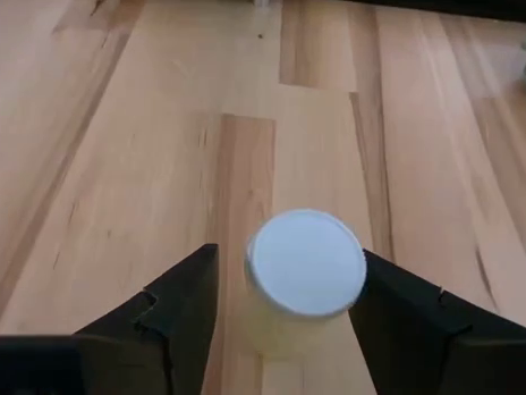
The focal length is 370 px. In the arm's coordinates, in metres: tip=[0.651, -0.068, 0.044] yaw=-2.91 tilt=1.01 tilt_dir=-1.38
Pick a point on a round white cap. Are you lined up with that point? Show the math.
Round white cap: at (306, 262)
Where the gripper would land if lowered straight down: (287, 258)
Gap right in the picture ≈ 0.000 m
Gap up in the picture ≈ -0.013 m
Picture right, in the arm's axes = (cos(yaw), sin(yaw)) = (cos(-2.91), sin(-2.91)) = (-0.973, -0.230)
Picture up, in the arm's axes = (-sin(yaw), cos(yaw)) = (0.230, -0.973)
Move = gap right × picture right + gap up × picture up = 0.000 × (-0.973, -0.230) + (-0.013) × (0.230, -0.973) = (-0.003, 0.013) m
Goal = tip + move = (0.651, -0.068) + (-0.003, 0.013) = (0.648, -0.055) m
Distance to move = √((-0.003)² + 0.013²) = 0.013 m
Lined up (within 0.02 m)? 0.013 < 0.02, so yes
